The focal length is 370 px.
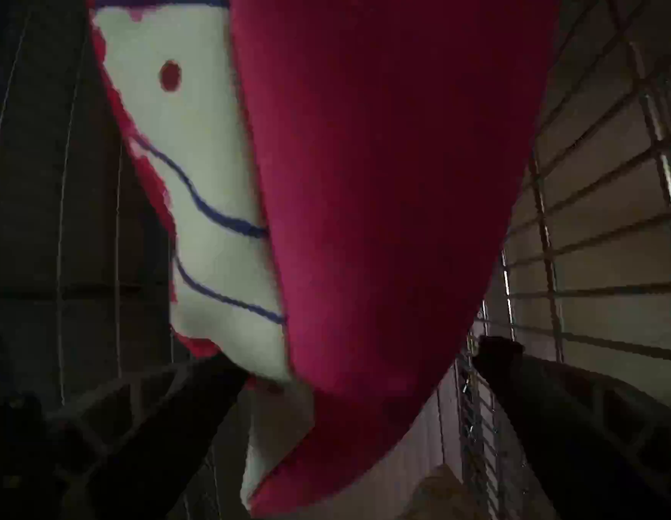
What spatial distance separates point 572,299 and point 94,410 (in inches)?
23.20

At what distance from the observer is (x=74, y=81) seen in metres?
0.330

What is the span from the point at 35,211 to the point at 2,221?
0.035 meters

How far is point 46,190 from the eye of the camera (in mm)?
300

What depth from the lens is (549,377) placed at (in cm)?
8.3

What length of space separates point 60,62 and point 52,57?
0.011 m

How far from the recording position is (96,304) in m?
0.353

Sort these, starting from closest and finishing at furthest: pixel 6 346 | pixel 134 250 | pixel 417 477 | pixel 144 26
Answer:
pixel 144 26
pixel 6 346
pixel 134 250
pixel 417 477

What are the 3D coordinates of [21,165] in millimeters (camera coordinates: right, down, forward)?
(-254, -75, 272)

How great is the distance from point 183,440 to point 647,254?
659mm

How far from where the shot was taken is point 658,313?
1.573 feet

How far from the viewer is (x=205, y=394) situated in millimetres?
91

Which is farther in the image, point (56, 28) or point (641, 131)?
point (641, 131)

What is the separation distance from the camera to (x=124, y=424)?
0.074 metres

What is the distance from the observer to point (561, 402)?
75mm

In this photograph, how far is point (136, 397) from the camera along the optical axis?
0.254 feet

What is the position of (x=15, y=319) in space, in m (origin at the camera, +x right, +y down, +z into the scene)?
(-0.245, 0.046, 0.259)

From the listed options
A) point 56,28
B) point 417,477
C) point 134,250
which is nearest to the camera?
point 56,28

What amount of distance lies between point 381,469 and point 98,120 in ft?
2.091

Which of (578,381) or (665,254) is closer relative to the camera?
(578,381)

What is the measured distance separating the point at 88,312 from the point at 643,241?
0.727 m

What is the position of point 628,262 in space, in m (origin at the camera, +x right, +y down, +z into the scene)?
(0.442, 0.004, 0.497)

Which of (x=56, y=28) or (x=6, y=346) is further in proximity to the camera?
(x=56, y=28)
